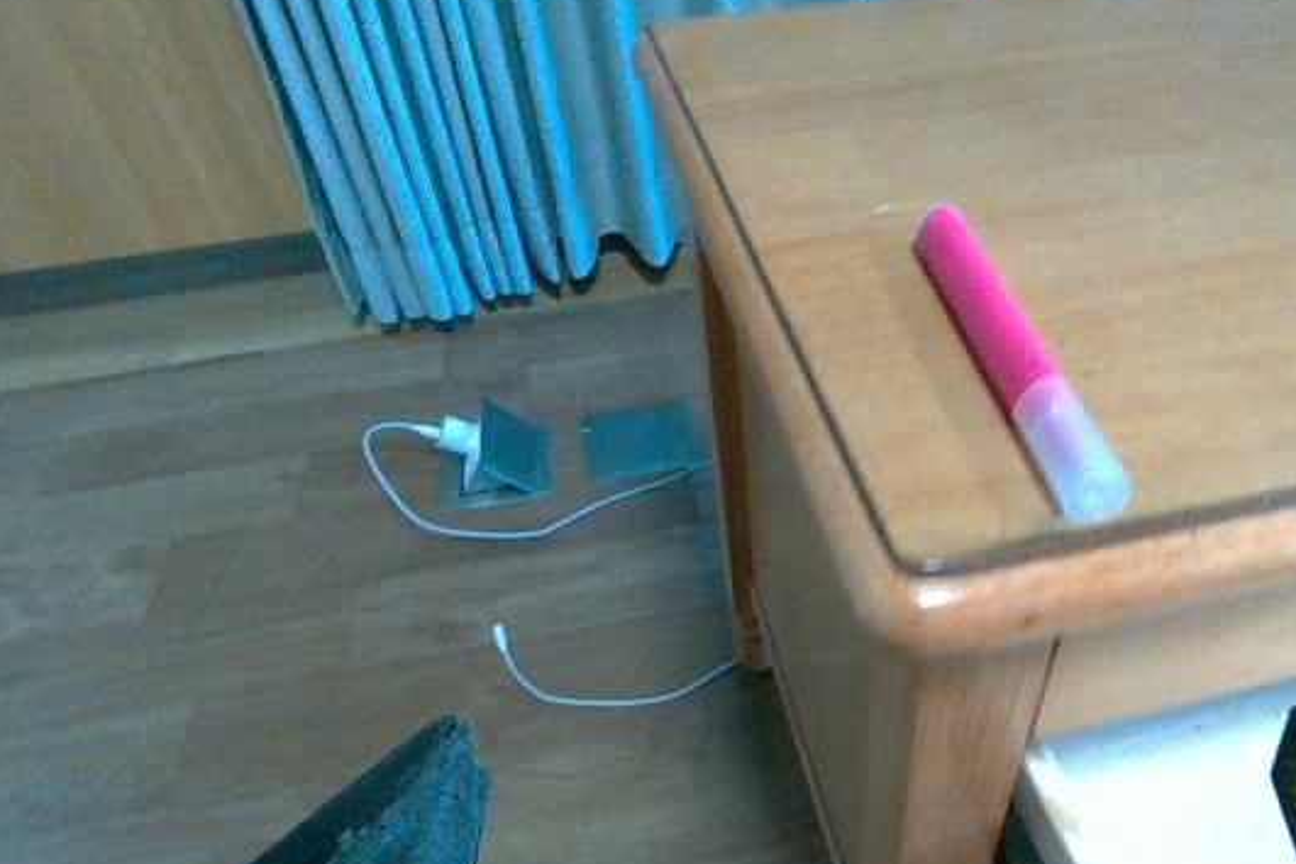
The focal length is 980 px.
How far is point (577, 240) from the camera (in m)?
1.197
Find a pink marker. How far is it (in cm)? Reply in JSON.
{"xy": [1077, 462], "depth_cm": 22.3}
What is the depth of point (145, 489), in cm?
102.6
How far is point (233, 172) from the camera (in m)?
1.135
